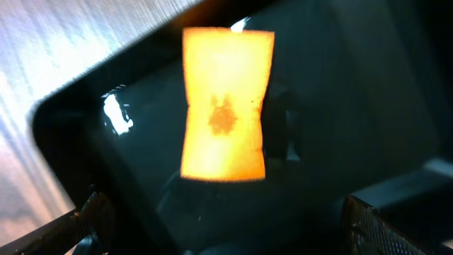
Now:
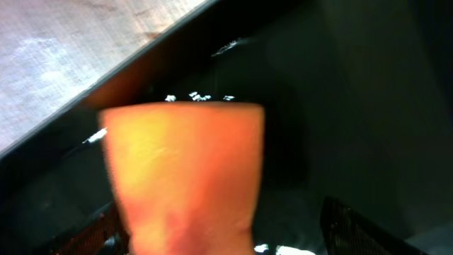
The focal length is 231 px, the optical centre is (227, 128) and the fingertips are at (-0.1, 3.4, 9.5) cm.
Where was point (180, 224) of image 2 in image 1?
[218, 102]
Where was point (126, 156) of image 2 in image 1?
[194, 57]
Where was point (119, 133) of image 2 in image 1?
[192, 42]
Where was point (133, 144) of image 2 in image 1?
[199, 50]
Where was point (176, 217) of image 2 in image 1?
[216, 97]
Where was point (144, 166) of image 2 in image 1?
[203, 64]
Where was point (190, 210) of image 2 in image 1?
[225, 93]
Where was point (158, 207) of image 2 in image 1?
[207, 90]
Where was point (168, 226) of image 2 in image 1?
[212, 100]
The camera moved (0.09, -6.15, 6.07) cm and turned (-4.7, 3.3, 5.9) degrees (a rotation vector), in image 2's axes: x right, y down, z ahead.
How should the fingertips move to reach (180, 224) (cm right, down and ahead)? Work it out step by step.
In image 1: (218, 102)
Lens distortion: small
Without the rotation = (218, 102) rotated by (4.7, -3.3, -5.9) degrees = (201, 84)
Shift in y = 84 - 224 = -140 px
Pixels from centre = 84 - 128 = -44 px
Depth = (focal length * move down - pixels from centre * move ahead) / shift = (231 * (-6.15) - (-44) * 6.07) / (-140) = (-1420.65 - (-267.08)) / (-140) = -1153.57 / (-140) = 8.2 cm
Right of the camera = (x - centre x) * depth / focal length = (180 - 227) * 8.2 / 231 = -1.7 cm
Down from the camera = (y - centre y) * depth / focal length = (224 - 128) * 8.2 / 231 = 3.4 cm
From the fingertips = (right, down, depth) - fingertips = (-1.7, 3.4, 8.2) - (-0.1, 3.4, 9.5) = (-1.6, 0.0, -1.3) cm
Between the fingers? yes
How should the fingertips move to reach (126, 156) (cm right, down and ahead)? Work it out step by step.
In image 1: (194, 57)
Lens distortion: small
Without the rotation = (194, 57) rotated by (4.7, -3.3, -5.9) degrees = (171, 39)
Shift in y = 39 - 156 = -117 px
Pixels from centre = 39 - 128 = -89 px
Depth = (focal length * move down - pixels from centre * move ahead) / shift = (231 * (-6.15) - (-89) * 6.07) / (-117) = (-1420.65 - (-540.23)) / (-117) = -880.42 / (-117) = 7.5 cm
Right of the camera = (x - centre x) * depth / focal length = (126 - 227) * 7.5 / 231 = -3.3 cm
Down from the camera = (y - centre y) * depth / focal length = (156 - 128) * 7.5 / 231 = 0.9 cm
From the fingertips = (right, down, depth) - fingertips = (-3.3, 0.9, 7.5) - (-0.1, 3.4, 9.5) = (-3.2, -2.5, -2.0) cm
Between the fingers? no
